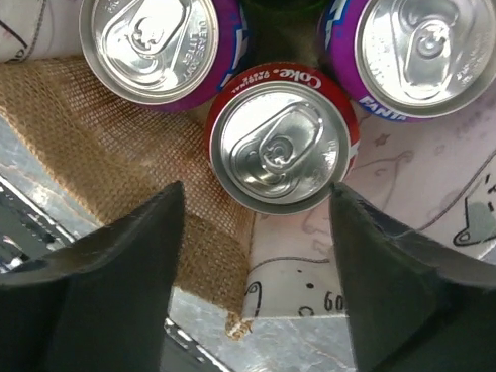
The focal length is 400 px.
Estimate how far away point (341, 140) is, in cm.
15.0
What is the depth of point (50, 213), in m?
0.299
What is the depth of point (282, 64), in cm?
15.5
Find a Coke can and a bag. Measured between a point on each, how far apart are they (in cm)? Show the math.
Coke can: pixel (282, 130), depth ~ 15.0 cm
Bag: pixel (279, 252), depth ~ 15.2 cm
Difference across the image ~ 4.6 cm
Depth difference = 15.2 - 15.0 = 0.2 cm
Total distance = sqrt(difference across the image**2 + depth difference**2) = sqrt(4.6**2 + 0.2**2) = 4.6 cm
